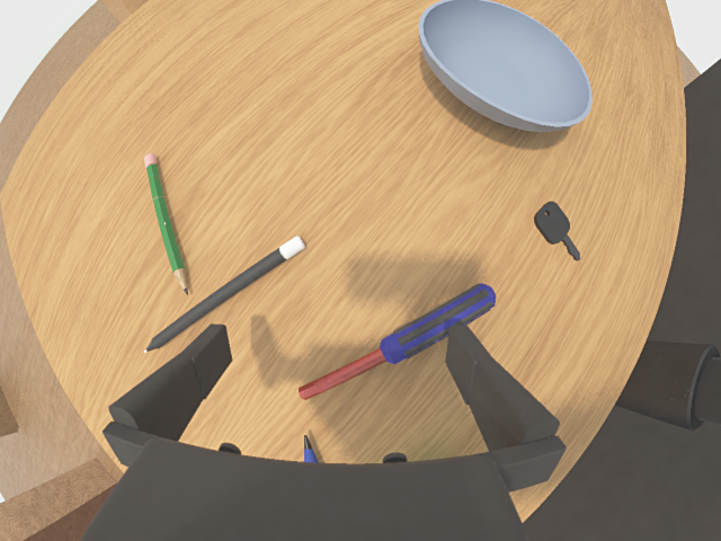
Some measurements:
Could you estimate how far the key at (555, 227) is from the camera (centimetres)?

I'd estimate 16.1 centimetres.

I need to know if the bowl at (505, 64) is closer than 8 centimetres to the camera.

no

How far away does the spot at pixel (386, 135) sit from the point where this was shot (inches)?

6.8 inches, roughly.

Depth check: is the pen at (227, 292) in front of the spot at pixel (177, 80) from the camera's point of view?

yes

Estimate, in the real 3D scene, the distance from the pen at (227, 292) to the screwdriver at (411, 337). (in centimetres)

Roughly 10.3 centimetres.

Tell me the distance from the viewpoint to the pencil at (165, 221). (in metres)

Depth: 0.160 metres.

